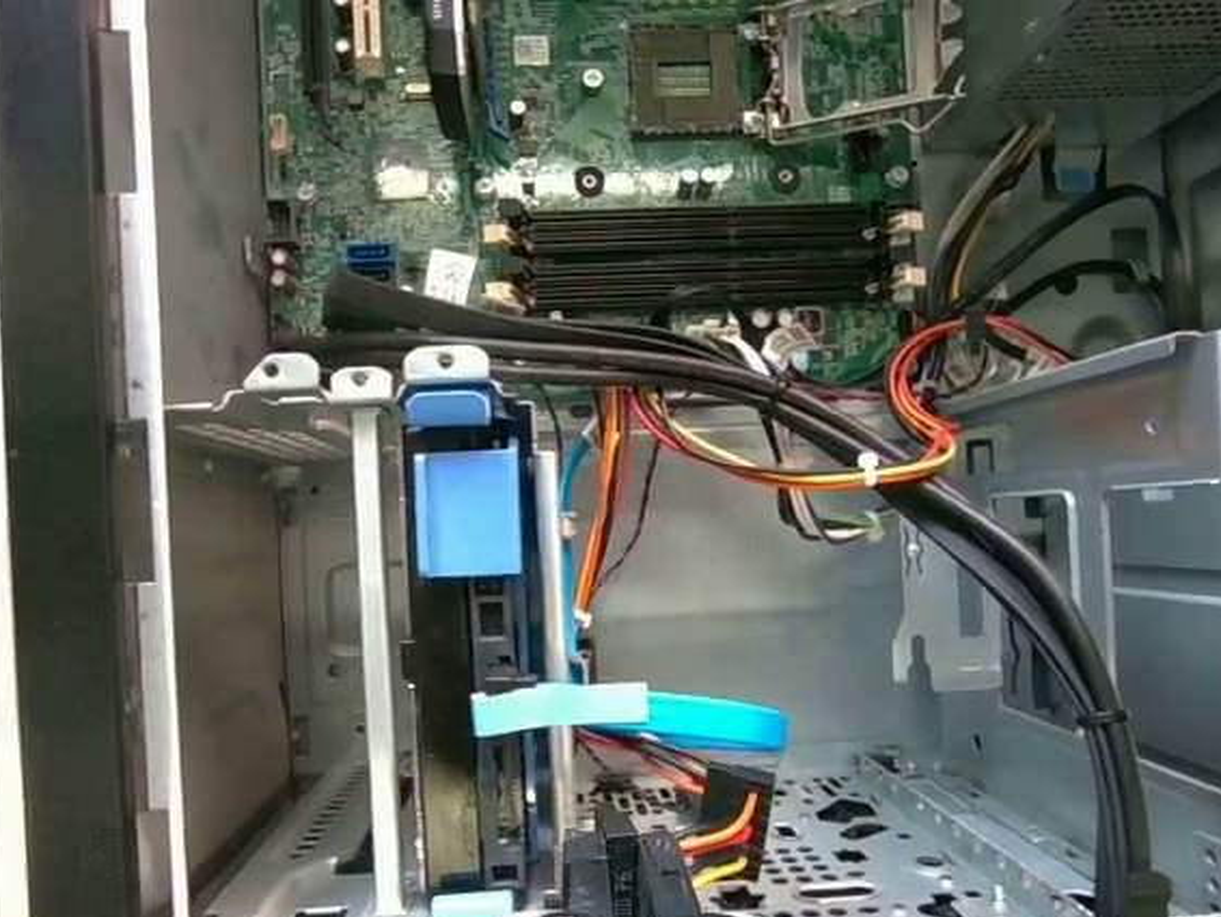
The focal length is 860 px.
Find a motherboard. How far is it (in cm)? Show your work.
Position in the image: (520, 156)
Endpoints: (268, 192), (913, 192)
Span in the image = 913 - 268 = 645 px
Real span ≈ 24.4 cm
Depth = focal length * real span / span in the image = 860 * 24.4 / 645 = 32.5 cm
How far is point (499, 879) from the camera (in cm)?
18.4
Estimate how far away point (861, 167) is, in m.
0.325
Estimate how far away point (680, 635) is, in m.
0.340
